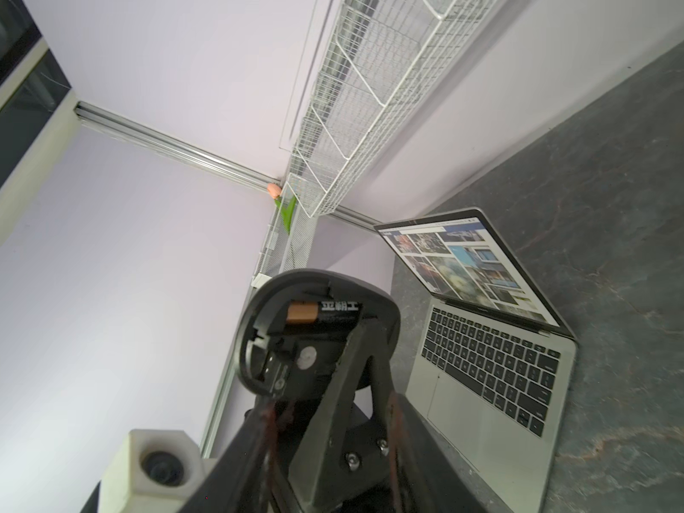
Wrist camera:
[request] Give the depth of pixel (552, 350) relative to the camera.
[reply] The depth is 38.7 centimetres.
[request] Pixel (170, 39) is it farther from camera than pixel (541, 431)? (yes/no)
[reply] Yes
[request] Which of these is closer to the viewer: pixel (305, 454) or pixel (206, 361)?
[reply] Pixel (305, 454), I think.
